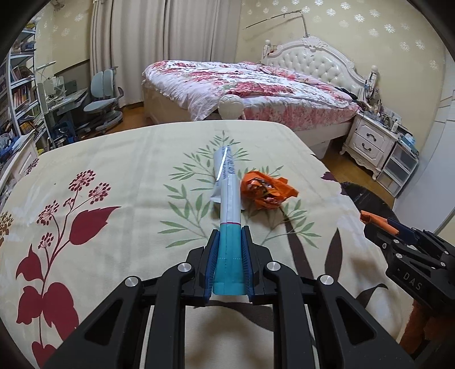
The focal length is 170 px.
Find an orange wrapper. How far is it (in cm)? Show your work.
Position in the image: (267, 191)
Edge pixels: (264, 208), (272, 177)
Apparent size = √((272 - 264)² + (208 - 177)²) = 32 px
Actual size ≈ 3.6 cm
Depth = focal length × actual size / apparent size = 170 × 3.6 / 32 = 19.1 cm
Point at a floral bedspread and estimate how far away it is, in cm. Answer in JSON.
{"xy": [296, 100], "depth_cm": 80.9}
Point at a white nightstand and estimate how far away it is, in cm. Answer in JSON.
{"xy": [368, 142], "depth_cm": 132.6}
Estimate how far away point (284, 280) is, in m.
0.07
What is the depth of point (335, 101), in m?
1.11
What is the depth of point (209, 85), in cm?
65.6
